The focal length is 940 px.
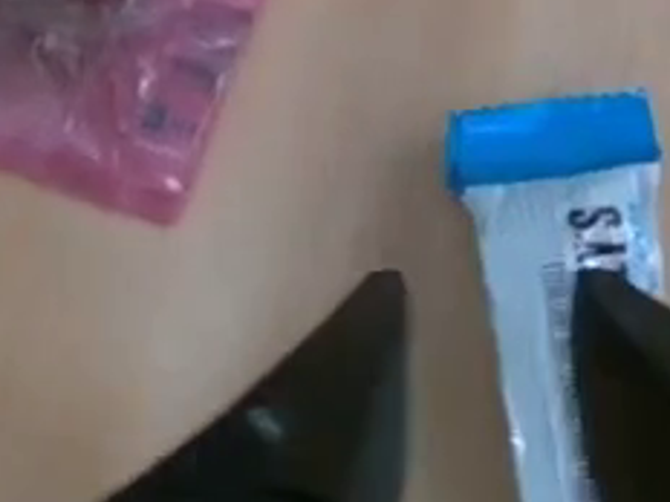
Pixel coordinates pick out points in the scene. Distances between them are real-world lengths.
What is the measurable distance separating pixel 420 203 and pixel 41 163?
2.28 inches

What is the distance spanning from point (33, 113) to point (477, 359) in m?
0.078

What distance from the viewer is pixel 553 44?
0.495 ft

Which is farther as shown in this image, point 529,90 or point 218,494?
point 529,90

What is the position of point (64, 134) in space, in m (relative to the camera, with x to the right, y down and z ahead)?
(-0.041, -0.018, 0.147)

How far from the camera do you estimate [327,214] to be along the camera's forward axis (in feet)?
0.483

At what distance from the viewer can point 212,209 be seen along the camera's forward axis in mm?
147

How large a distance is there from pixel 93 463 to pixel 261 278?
0.035 m

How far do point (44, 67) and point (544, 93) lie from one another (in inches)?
3.10

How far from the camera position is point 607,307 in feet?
0.306

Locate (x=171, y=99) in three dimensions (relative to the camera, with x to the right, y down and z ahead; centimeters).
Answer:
(-2.5, -2.4, 14.8)

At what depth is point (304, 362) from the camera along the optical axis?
8.0 centimetres

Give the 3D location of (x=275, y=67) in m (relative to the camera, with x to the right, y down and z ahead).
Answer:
(-0.009, -0.029, 0.149)

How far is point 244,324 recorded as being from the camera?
0.145 metres

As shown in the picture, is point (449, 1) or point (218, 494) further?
point (449, 1)

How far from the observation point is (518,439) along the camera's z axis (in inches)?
5.40

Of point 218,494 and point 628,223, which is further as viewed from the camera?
point 628,223

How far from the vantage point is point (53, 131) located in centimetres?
14.7

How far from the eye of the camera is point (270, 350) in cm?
14.5

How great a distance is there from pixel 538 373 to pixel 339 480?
7.9 centimetres

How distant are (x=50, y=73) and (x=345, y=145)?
0.047m
